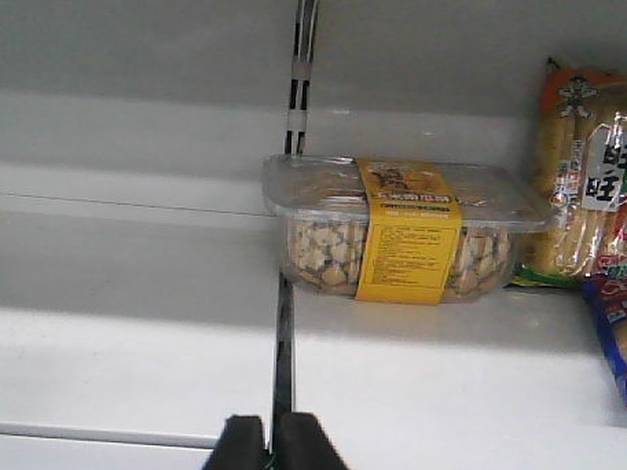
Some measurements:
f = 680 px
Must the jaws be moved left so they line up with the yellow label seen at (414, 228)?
No.

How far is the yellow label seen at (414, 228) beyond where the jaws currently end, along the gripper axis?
0.413 meters.

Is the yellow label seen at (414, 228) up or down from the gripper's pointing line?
Down.

